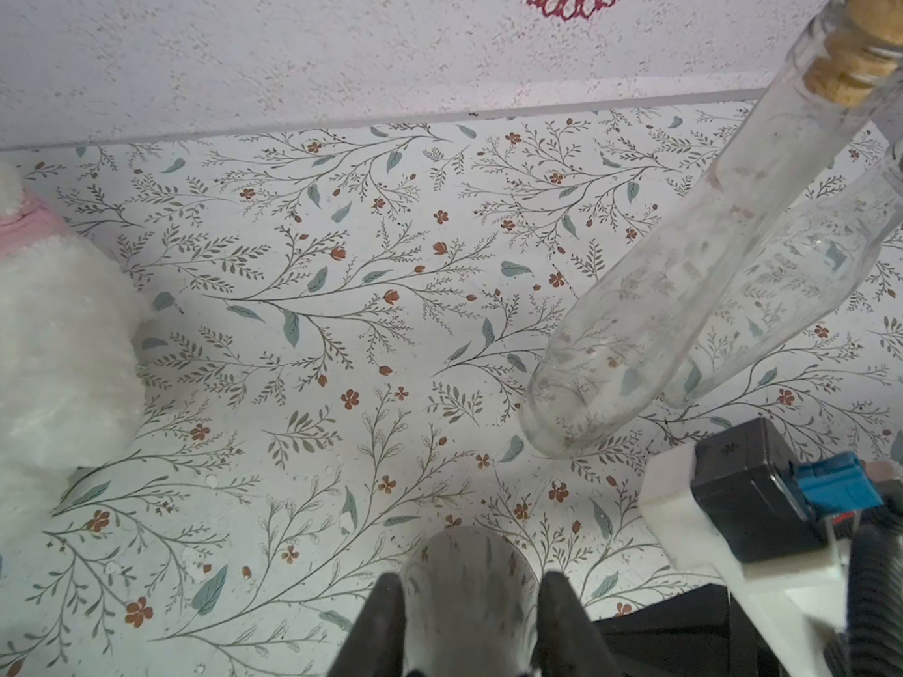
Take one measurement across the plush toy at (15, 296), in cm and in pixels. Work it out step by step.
Actual size ≈ 23.9 cm
Edges: (11, 163), (23, 537)
Apparent size = √((23 - 11)² + (537 - 163)²) = 374 px
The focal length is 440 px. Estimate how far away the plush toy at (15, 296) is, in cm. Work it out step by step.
Distance from the camera = focal length × actual size / apparent size = 440 × 23.9 / 374 = 28.1 cm
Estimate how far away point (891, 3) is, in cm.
9.9
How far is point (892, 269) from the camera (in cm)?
48.9
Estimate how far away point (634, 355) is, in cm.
23.2
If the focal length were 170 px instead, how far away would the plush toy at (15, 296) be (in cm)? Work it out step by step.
Distance from the camera = focal length × actual size / apparent size = 170 × 23.9 / 374 = 10.9 cm
